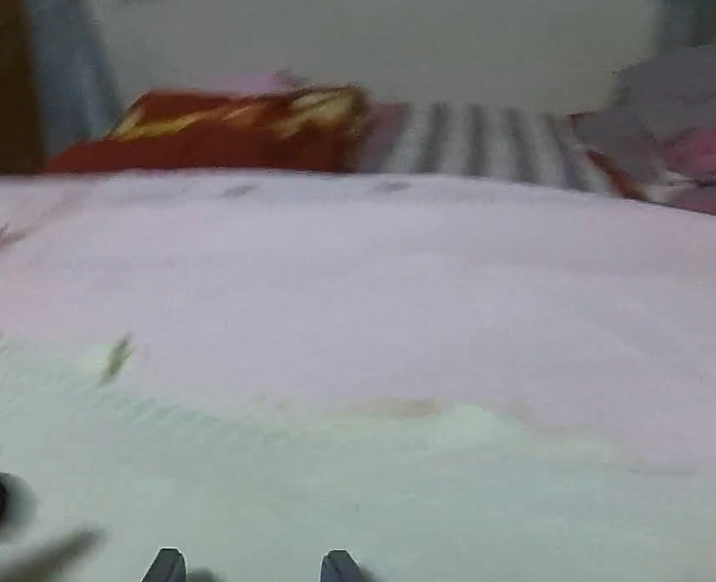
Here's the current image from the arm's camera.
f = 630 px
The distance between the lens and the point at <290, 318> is 28.2 centimeters.
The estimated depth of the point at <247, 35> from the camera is 173.4 centimeters.
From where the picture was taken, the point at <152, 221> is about 38.4 centimeters away.
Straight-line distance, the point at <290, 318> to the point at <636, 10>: 169.9 centimeters.
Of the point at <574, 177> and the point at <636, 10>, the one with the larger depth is the point at <636, 10>.
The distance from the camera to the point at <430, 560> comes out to 16.9 centimeters.
